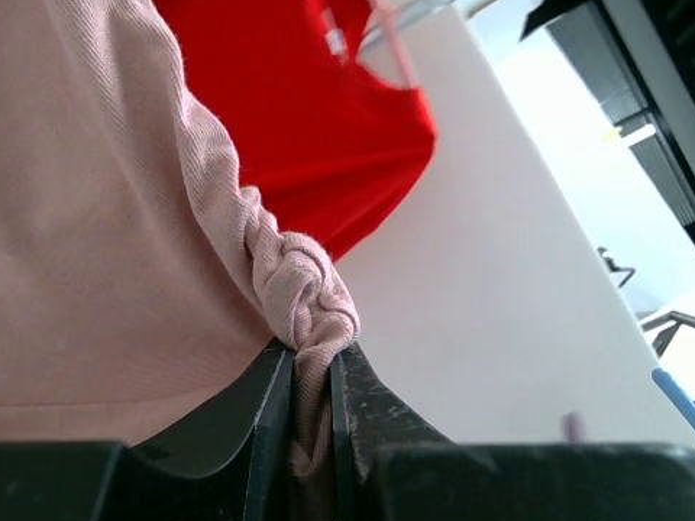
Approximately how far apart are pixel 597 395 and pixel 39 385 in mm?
736

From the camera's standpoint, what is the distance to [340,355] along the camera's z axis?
121 mm

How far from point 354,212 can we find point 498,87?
31.5cm

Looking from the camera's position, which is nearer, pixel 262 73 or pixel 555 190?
pixel 262 73

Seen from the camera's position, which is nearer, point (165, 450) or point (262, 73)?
point (165, 450)

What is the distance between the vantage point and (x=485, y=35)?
168.1 cm

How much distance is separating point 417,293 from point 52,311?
658 millimetres

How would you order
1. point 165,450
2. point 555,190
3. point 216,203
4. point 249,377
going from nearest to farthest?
point 165,450 → point 249,377 → point 216,203 → point 555,190

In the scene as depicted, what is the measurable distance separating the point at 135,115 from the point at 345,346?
7.9 cm

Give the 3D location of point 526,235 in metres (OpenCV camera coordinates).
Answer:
(0.239, -0.034, 0.765)

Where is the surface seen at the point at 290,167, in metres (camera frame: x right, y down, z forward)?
(-0.060, -0.098, 0.598)

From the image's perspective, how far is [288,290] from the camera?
126mm

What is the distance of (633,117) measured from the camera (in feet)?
12.074

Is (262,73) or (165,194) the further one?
(262,73)

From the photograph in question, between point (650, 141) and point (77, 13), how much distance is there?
414.0 cm

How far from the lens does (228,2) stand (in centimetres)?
62.3

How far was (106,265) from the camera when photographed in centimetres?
15.6

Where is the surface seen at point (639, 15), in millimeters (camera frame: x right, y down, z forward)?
(1805, -1517, 3569)

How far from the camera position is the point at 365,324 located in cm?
81.2

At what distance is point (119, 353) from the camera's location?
0.163 metres

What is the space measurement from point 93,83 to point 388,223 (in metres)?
0.666

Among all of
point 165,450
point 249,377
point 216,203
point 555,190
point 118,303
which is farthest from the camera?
point 555,190

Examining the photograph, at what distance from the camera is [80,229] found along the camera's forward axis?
15.4 cm
